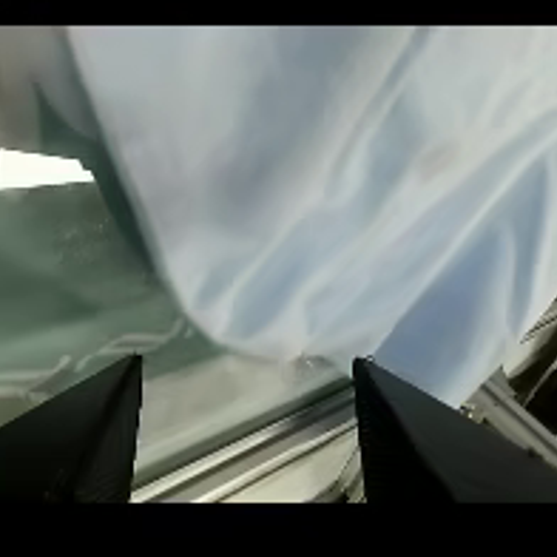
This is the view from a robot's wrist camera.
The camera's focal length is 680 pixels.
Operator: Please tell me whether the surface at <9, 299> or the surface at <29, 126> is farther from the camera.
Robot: I think the surface at <9, 299>.
